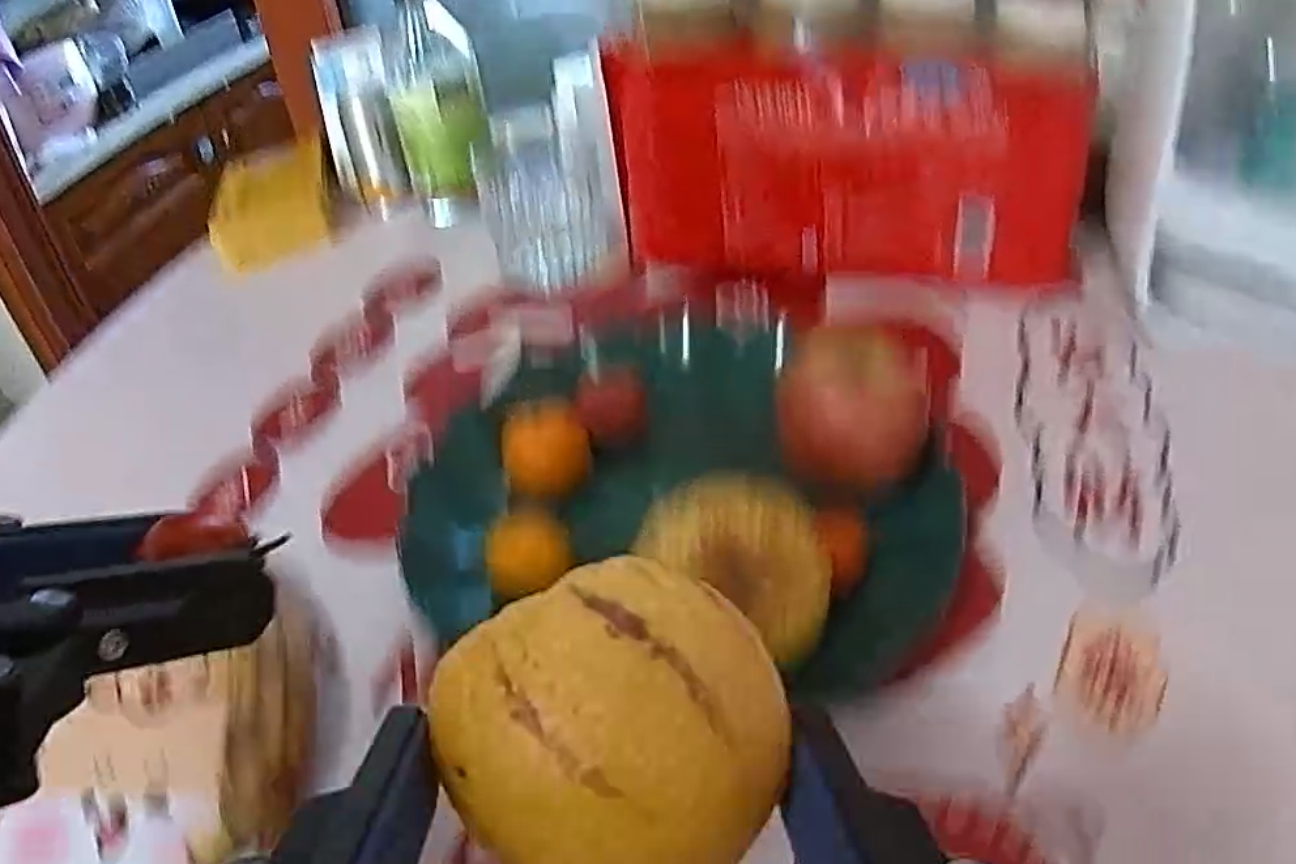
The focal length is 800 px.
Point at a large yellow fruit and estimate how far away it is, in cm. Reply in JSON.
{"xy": [613, 728], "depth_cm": 9.6}
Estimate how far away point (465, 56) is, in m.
0.540
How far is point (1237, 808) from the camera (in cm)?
21.8
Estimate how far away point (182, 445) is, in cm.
45.1
